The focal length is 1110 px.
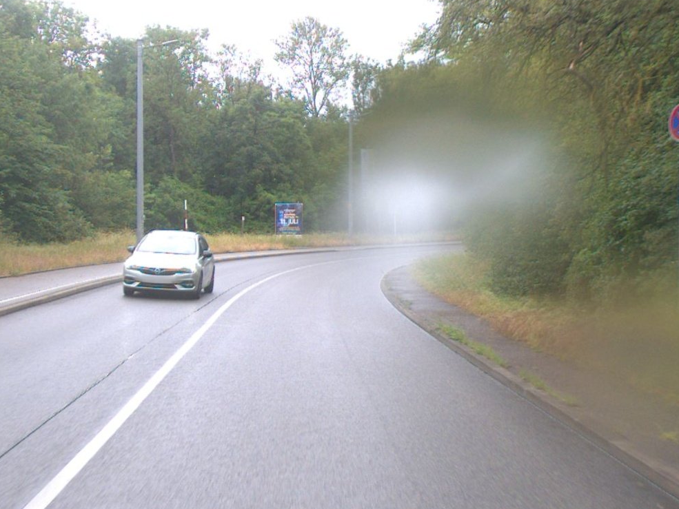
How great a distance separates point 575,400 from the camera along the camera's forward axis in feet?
34.4

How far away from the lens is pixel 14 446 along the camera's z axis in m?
8.12

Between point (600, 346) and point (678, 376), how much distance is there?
3023mm

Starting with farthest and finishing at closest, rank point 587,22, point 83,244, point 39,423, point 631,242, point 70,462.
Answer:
point 83,244
point 631,242
point 587,22
point 39,423
point 70,462

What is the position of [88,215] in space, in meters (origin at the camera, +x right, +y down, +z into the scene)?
(-11.43, -1.67, 50.61)

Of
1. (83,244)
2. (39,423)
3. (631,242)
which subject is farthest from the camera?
(83,244)

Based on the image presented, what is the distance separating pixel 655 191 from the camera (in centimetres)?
1958

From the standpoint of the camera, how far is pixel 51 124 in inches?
1969

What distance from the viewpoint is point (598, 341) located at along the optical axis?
14.1 meters

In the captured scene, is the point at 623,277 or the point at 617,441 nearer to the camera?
the point at 617,441

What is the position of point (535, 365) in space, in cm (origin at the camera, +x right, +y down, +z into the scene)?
(238, 128, 1354)

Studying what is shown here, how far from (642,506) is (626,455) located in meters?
1.46

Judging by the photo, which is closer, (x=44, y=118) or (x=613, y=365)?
(x=613, y=365)

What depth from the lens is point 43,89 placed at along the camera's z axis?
5062cm

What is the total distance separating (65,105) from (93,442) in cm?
4498

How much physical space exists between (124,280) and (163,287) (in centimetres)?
563

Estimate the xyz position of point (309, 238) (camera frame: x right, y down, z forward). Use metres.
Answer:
(-2.02, -1.03, 76.64)

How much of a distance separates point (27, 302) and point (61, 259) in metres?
16.6

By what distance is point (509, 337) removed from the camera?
17.3 meters

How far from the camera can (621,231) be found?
20735 mm

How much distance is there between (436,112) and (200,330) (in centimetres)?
1123

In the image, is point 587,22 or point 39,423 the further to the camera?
point 587,22

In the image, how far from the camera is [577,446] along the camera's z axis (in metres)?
8.71
